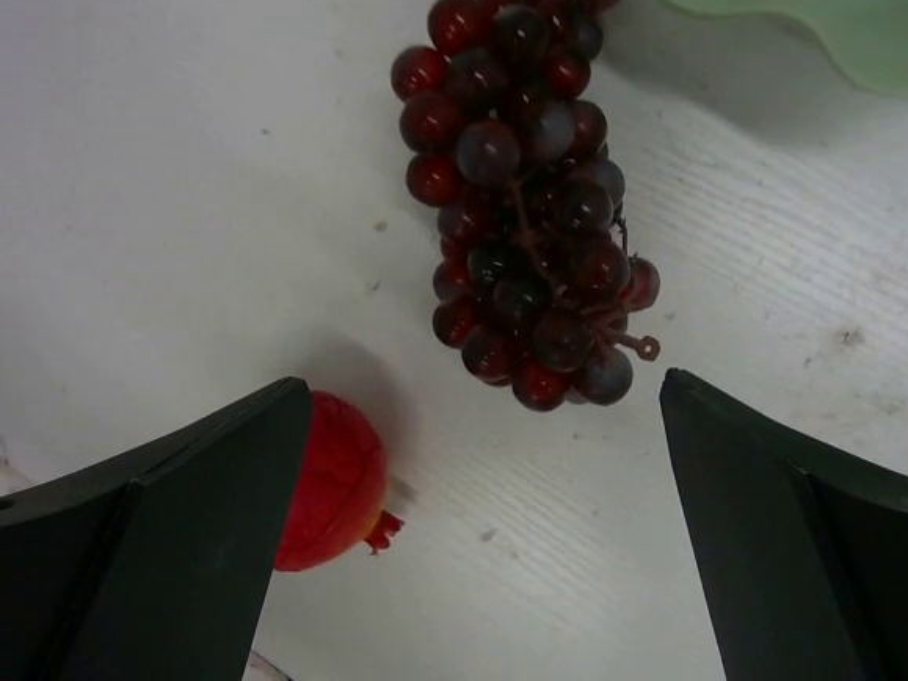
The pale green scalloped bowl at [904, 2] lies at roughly 0.216 metres from the camera.
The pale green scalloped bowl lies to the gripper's right.
